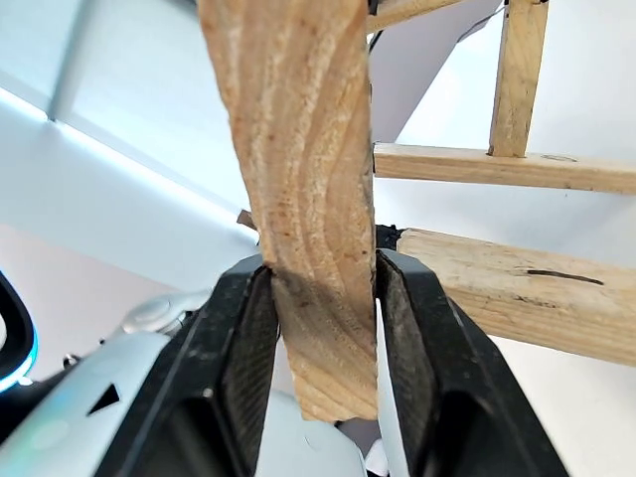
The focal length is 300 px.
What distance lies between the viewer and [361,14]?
0.204 feet

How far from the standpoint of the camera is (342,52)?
6.5 centimetres

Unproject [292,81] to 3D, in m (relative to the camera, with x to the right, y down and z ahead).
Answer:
(-0.007, -0.037, 0.068)

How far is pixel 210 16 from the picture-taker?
0.063m

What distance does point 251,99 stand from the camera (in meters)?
0.070

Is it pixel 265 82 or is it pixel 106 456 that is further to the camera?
pixel 265 82

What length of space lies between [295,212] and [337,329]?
39 millimetres

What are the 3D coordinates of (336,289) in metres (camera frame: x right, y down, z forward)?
(0.003, 0.012, 0.085)

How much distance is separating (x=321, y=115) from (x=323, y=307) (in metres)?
0.052

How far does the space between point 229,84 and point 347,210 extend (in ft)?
0.130

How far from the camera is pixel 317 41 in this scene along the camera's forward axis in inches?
2.52

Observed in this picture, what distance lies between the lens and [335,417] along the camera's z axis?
113mm

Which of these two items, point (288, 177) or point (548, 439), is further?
point (288, 177)

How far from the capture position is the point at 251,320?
2.76 inches

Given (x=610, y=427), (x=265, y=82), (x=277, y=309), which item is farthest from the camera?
(x=610, y=427)

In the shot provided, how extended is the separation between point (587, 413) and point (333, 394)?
0.209 m

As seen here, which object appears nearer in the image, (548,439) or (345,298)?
(548,439)

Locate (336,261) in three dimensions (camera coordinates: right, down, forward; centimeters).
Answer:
(0.3, 0.4, 8.2)

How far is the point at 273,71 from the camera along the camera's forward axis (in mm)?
67

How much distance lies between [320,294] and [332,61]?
0.058 metres

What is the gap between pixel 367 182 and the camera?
75 millimetres

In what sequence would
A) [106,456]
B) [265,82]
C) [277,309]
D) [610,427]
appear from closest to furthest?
1. [106,456]
2. [265,82]
3. [277,309]
4. [610,427]
